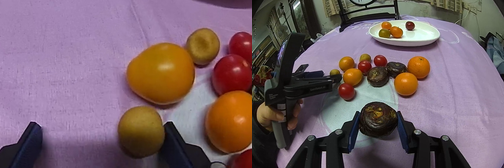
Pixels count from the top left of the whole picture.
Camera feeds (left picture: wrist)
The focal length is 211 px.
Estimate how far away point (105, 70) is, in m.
0.146
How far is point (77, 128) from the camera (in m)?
0.122
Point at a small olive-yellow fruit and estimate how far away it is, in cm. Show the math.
Location: (140, 132)
Edges: (117, 136), (163, 127)
Apparent span = √((163 − 117)² + (136 − 127)²) = 47 px
Physical span ≈ 2.5 cm
Depth = focal length × physical span / apparent span = 211 × 2.5 / 47 = 11.2 cm
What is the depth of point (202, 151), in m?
0.084
